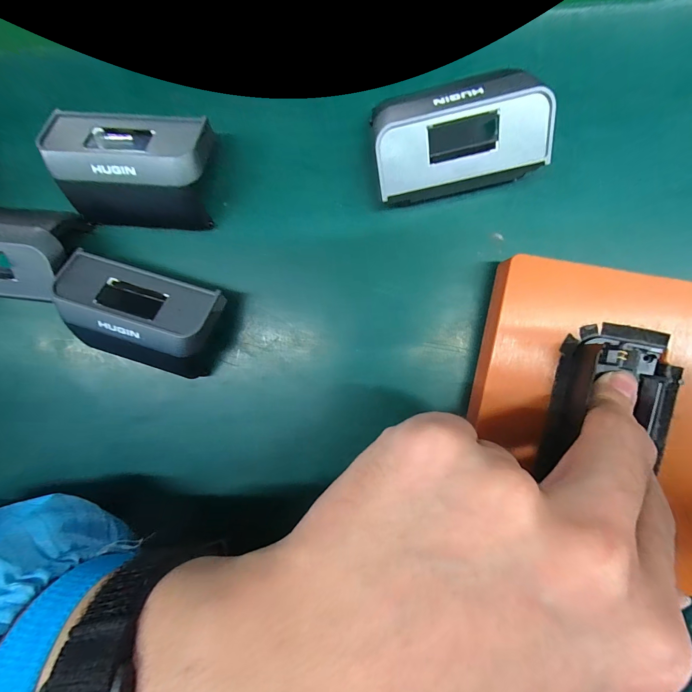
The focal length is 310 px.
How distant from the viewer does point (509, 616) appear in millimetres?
69

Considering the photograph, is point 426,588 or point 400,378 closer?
point 426,588

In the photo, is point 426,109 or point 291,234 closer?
point 426,109

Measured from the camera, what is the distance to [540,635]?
2.67 inches

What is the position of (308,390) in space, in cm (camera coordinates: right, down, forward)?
(-2.0, 2.4, 16.6)

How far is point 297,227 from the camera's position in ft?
0.54

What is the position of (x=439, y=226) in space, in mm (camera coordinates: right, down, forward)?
(48, -62, 158)

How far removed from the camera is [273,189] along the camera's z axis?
6.48 inches

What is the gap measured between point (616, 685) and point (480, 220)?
6.44 inches

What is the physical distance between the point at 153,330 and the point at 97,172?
7.5cm

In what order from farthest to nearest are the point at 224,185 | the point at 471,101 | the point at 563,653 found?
the point at 224,185 → the point at 471,101 → the point at 563,653

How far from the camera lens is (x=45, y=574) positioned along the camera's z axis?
115 mm

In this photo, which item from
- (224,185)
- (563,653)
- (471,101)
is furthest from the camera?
(224,185)

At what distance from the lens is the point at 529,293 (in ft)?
0.46

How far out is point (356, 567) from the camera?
0.08 meters

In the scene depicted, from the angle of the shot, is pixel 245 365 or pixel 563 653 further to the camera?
pixel 245 365

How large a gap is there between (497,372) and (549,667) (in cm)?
9.8

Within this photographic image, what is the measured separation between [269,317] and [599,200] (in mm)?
178

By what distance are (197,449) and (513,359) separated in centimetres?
17.5

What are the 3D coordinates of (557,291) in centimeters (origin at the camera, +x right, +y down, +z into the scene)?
(9.5, -2.4, 13.7)

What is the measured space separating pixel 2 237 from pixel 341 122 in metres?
0.17

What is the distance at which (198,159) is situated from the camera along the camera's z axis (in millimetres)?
142

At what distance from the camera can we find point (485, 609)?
0.232 feet
